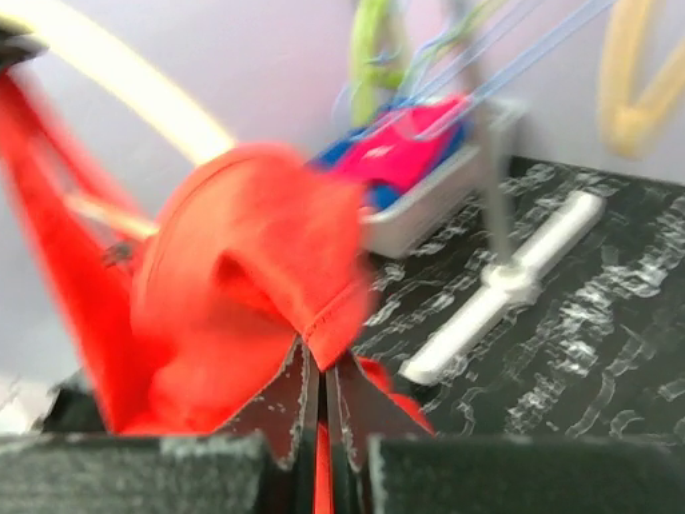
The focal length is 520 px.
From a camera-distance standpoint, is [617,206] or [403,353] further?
[617,206]

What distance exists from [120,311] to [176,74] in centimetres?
55.9

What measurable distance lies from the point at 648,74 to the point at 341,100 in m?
0.508

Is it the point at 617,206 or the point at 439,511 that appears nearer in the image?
the point at 439,511

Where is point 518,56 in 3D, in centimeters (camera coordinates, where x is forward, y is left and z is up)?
(78.7, -26.0, 29.6)

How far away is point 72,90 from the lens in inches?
28.85

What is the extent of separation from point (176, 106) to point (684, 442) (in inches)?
18.85

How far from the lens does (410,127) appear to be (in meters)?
0.808

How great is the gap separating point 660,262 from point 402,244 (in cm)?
32.6

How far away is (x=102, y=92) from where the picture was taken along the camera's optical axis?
0.755 meters

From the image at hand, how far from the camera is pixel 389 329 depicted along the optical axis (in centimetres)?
67.6

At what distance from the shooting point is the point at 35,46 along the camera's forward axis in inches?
11.79

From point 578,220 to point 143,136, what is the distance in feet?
2.108

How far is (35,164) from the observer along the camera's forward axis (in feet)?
1.023

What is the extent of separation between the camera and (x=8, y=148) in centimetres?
31.3

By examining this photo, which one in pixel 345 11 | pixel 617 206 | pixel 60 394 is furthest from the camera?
pixel 345 11

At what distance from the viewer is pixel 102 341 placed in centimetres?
36.6

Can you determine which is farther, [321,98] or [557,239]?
[321,98]

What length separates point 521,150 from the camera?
892 millimetres

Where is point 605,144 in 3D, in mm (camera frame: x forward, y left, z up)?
(762, -377, 161)

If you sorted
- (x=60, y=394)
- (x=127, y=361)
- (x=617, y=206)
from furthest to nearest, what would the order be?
(x=617, y=206)
(x=60, y=394)
(x=127, y=361)

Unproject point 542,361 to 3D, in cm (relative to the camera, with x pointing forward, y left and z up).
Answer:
(55.4, -21.2, -11.1)

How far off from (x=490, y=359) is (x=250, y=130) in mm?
564
